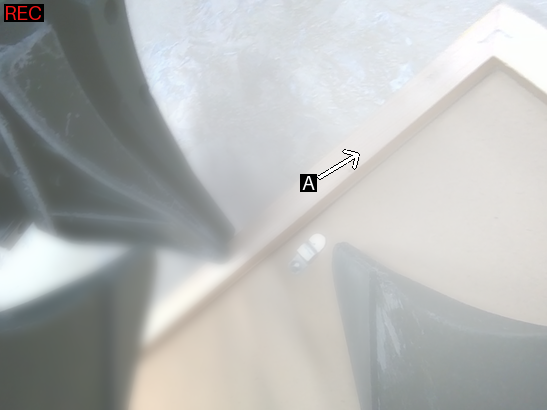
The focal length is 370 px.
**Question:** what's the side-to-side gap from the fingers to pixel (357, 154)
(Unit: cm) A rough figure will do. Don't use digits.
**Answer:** Five centimetres to the right.

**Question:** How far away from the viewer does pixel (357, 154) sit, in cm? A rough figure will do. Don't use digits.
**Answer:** Fifteen centimetres.

